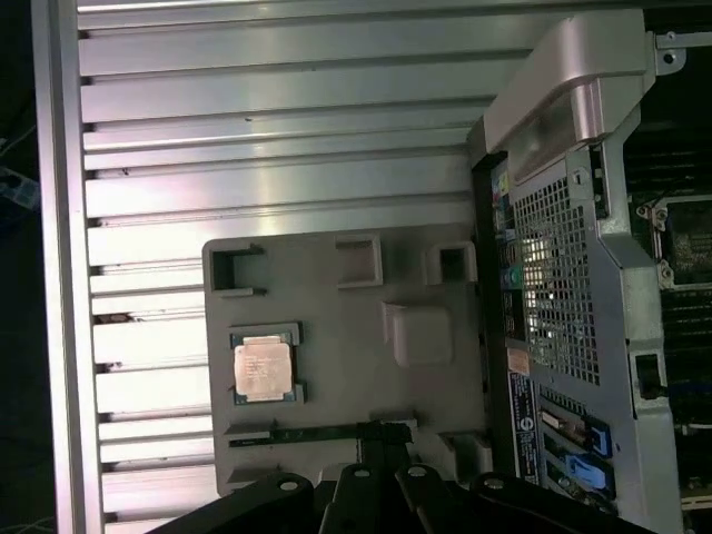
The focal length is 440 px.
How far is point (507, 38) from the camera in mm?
374

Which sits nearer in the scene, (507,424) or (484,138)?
(484,138)

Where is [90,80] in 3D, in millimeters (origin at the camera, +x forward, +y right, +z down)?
(366, -223, -161)

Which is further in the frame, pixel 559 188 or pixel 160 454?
pixel 160 454

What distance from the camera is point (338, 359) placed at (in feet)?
1.157

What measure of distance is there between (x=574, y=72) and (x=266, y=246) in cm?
24.2

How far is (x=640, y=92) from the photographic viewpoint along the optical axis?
0.202 meters

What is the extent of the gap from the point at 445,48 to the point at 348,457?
34.7cm

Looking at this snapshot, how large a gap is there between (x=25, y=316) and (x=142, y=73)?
1076mm

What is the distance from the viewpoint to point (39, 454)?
1.147m

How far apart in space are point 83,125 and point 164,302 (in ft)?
0.535

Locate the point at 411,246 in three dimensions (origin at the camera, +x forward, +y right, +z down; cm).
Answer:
(35.8, 4.5, -2.1)

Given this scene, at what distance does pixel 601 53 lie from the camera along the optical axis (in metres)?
0.200

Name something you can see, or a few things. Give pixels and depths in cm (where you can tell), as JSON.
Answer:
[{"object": "cpu", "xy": [265, 368], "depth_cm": 33.7}, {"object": "tray", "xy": [335, 279]}, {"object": "case wall", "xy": [556, 279], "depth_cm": 25.6}]

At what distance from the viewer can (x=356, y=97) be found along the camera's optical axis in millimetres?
369

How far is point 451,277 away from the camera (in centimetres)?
34.6

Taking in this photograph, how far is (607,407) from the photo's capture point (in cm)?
21.3

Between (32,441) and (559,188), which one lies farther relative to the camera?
(32,441)
